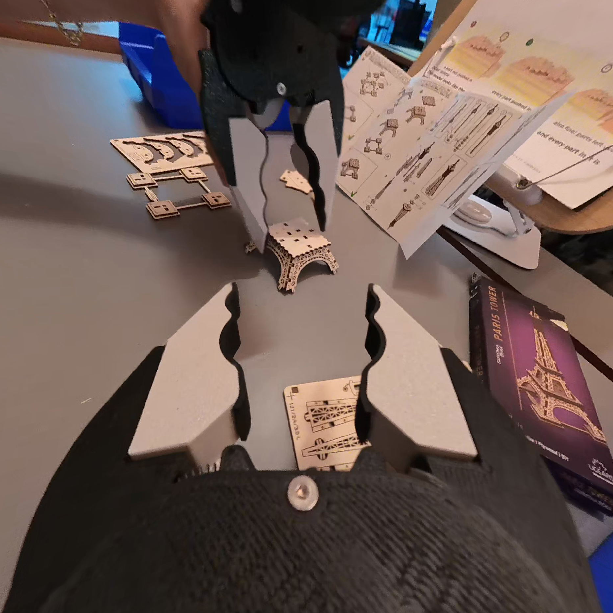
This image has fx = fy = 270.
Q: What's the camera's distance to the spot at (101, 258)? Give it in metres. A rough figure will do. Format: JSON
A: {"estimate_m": 0.22}
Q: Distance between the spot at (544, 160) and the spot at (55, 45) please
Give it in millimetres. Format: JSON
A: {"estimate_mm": 817}
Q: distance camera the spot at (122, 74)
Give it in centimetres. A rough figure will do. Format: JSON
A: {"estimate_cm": 48}
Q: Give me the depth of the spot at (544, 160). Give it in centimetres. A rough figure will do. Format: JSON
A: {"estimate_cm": 25}
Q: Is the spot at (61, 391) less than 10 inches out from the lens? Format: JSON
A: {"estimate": true}
